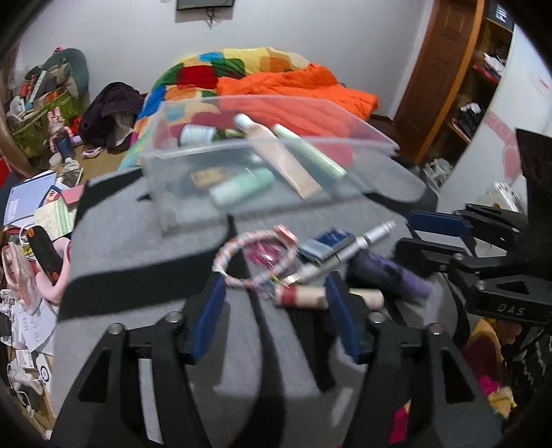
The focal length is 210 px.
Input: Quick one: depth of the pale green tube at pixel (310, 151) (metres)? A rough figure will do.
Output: Around 0.18m.
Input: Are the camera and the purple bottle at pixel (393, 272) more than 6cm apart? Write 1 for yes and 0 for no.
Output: 1
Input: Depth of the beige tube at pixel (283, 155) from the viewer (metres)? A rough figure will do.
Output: Around 0.17m.
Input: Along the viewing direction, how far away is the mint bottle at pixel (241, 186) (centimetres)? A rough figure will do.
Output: Around 18cm.
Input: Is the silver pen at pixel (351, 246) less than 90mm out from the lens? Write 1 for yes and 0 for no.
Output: 0
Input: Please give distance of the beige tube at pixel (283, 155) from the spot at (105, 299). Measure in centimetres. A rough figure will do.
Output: Around 19cm.
